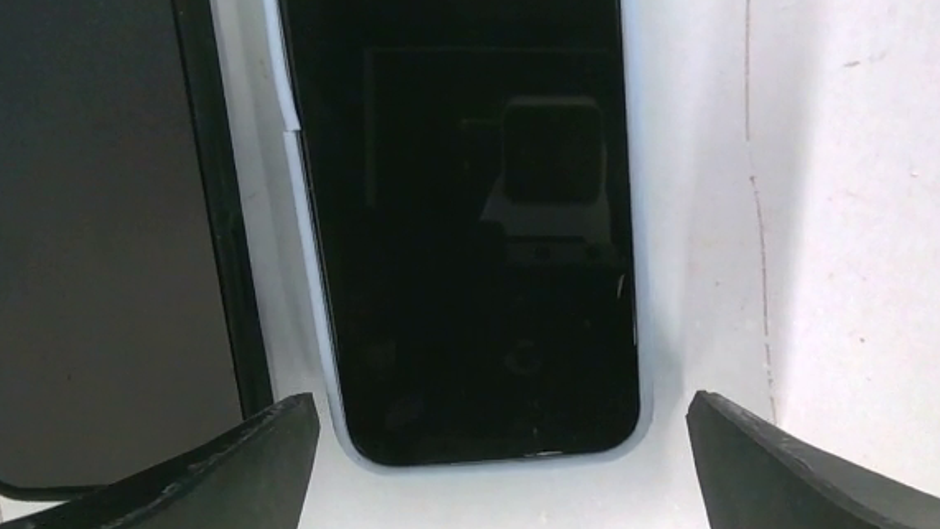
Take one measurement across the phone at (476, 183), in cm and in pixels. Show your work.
Actual span ≈ 7.0 cm
Endpoints: (305, 196), (627, 172)
Span in pixels = √((627 - 305)² + (196 - 172)²) = 323 px
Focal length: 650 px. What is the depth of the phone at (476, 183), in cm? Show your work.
Distance from the camera = focal length × actual span / span in pixels = 650 × 7.0 / 323 = 14.1 cm
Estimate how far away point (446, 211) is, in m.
0.140
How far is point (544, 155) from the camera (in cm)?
13.7
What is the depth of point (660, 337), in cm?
15.7
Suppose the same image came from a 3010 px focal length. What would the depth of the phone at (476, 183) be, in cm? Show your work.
Distance from the camera = focal length × actual span / span in pixels = 3010 × 7.0 / 323 = 65.2 cm
